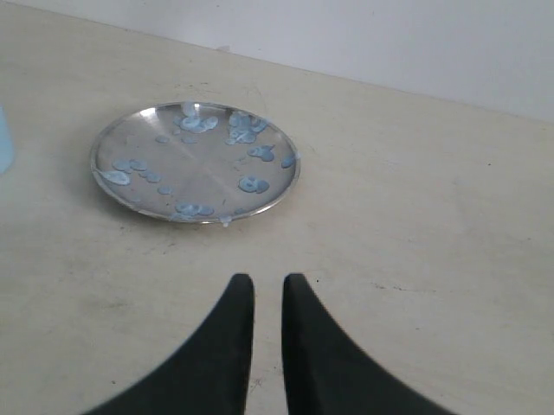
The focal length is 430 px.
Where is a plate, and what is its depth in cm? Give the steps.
Location: (177, 162)
Opposite edges: (91, 155), (300, 169)
Apparent span = √((300 - 91)² + (169 - 155)²) = 209 px
True span ≈ 20.1 cm
Distance from the camera = focal length · true span / apparent span = 430 · 20.1 / 209 = 41.4 cm
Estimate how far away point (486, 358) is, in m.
0.301
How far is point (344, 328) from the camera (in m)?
0.306
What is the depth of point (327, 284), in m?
0.335
